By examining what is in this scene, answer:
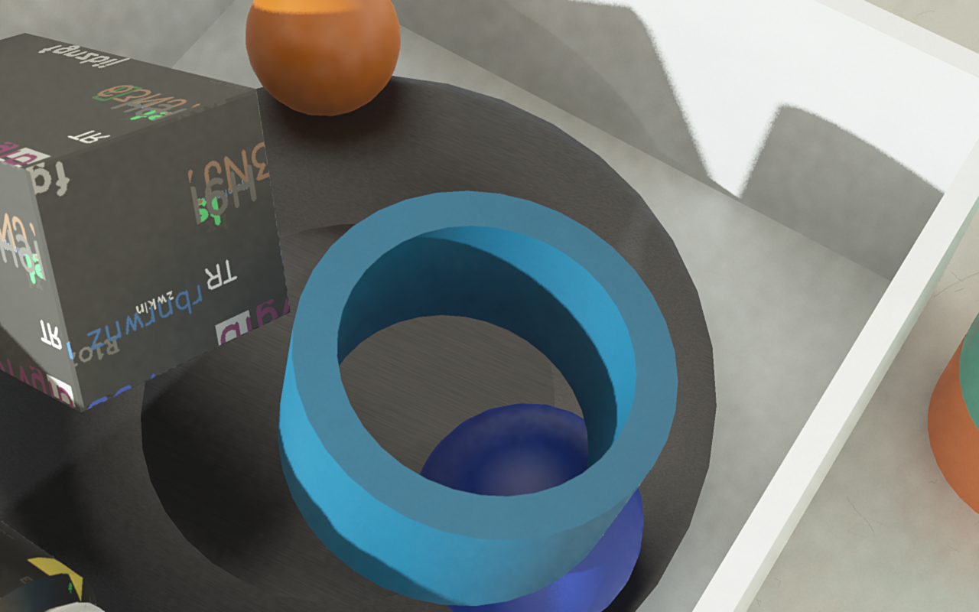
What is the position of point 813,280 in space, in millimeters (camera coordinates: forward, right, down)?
(518, 116, -9)

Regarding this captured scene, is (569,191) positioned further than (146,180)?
Yes

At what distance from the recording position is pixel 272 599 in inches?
18.12

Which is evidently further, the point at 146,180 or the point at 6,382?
the point at 6,382

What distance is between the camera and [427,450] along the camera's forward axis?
484 mm

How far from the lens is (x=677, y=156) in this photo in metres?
0.534

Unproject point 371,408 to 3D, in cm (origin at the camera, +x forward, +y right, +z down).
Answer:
(49.2, -4.0, 3.5)

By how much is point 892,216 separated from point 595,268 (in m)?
0.154

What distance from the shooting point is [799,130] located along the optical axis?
0.481m

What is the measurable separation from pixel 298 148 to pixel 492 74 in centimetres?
8.5

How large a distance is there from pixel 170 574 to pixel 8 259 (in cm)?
13.8

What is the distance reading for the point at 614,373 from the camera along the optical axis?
0.385 m

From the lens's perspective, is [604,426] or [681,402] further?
[681,402]

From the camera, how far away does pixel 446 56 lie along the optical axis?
1.862ft

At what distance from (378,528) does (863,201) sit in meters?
0.228

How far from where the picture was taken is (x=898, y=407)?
0.497 metres

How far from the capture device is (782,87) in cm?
46.9
